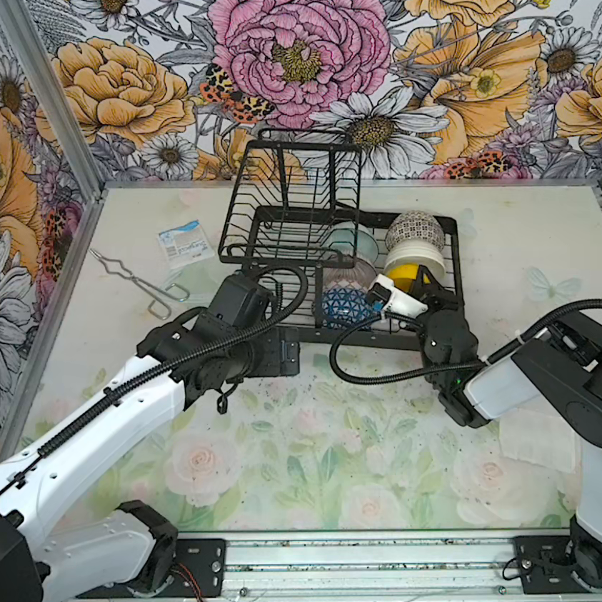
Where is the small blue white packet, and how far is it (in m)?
(183, 244), 1.120 m
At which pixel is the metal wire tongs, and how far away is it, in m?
(174, 290), 1.058 m
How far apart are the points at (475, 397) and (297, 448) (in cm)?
31.1
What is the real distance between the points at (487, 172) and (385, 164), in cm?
24.4
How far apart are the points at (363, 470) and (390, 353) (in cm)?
20.5
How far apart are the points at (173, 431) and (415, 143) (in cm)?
75.6
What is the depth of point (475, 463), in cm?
85.7
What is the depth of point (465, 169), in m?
1.26
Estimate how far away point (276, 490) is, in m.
0.82
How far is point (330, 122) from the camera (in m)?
1.15
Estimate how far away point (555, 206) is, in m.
1.22
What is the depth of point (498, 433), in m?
0.88
